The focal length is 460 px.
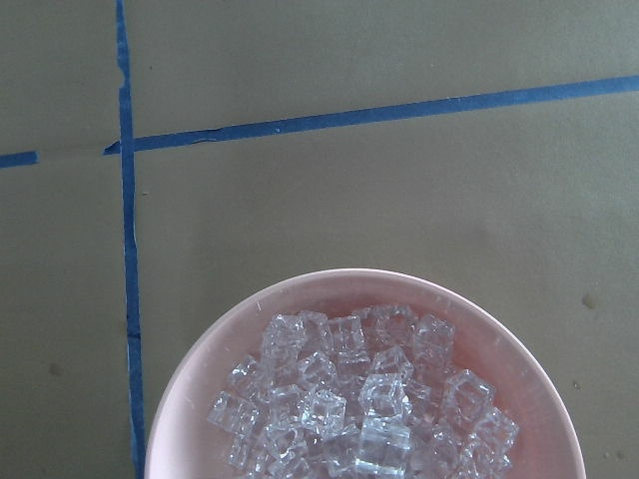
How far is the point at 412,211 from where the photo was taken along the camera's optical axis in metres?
0.320

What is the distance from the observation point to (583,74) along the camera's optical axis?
316mm

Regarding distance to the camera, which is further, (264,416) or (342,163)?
(342,163)

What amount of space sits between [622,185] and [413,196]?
0.137m

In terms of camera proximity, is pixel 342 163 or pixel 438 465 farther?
pixel 342 163

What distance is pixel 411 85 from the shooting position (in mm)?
327

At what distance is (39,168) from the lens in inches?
13.85

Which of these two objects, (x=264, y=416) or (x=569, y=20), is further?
(x=569, y=20)

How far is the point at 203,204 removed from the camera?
0.336 m

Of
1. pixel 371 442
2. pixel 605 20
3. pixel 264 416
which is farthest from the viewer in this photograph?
pixel 605 20

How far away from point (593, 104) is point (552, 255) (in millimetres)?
108

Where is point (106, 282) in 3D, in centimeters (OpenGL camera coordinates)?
(-15.7, -3.3, -33.8)

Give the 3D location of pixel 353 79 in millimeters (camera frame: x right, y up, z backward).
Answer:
(24, 114, -332)

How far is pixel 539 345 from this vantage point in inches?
11.95

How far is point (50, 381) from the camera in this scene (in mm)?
336

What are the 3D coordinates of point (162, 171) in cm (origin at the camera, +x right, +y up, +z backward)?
(-11.7, 4.9, -34.1)

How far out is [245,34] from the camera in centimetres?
34.4

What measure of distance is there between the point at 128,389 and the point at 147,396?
0.015m

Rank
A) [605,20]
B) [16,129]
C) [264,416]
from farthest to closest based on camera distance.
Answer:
[16,129] > [605,20] > [264,416]

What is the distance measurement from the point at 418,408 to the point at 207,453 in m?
0.128

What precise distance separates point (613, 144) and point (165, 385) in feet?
1.150

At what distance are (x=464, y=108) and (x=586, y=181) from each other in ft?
0.311

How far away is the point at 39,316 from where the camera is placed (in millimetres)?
342
